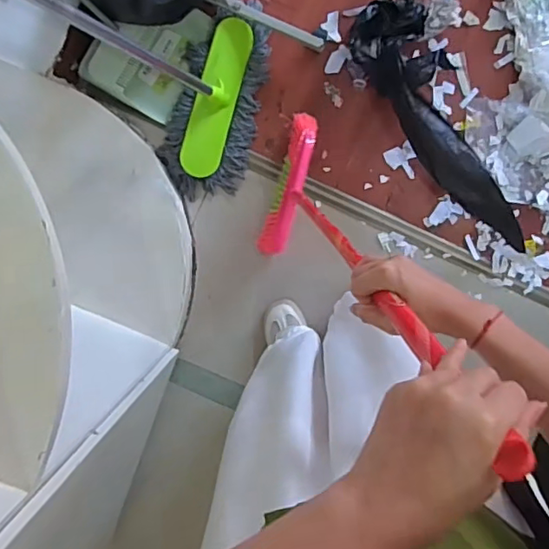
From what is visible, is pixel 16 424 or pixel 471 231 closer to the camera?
pixel 16 424

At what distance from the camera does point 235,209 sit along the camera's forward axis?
1.297 metres

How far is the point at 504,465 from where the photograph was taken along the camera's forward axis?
0.300 m

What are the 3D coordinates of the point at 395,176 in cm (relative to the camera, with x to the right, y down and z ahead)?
(28.6, -23.2, 123.6)

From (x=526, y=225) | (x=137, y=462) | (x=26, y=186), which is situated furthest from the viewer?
(x=137, y=462)

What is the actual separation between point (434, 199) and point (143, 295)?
27.10 inches

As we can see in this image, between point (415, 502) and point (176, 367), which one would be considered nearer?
point (415, 502)

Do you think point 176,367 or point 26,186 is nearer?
point 26,186

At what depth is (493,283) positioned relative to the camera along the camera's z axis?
1263mm

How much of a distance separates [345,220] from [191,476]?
2.244ft

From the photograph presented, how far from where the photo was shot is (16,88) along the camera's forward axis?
1059 millimetres

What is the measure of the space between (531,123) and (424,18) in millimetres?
341

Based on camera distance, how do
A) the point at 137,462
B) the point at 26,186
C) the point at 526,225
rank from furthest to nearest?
the point at 137,462 → the point at 526,225 → the point at 26,186

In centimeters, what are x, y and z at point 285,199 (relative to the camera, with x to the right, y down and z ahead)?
(3.1, -17.0, 118.9)

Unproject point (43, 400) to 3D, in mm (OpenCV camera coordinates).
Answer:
(-261, 139, 703)

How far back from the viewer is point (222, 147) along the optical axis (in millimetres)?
1249

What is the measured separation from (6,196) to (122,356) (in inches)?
20.17

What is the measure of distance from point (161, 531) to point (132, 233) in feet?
2.207

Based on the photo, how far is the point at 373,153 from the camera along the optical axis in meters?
1.241

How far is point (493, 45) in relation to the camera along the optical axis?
1172 mm

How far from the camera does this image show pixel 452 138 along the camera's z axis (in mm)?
1089

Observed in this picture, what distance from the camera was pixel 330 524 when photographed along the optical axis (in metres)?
0.321

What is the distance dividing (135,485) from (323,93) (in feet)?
3.222
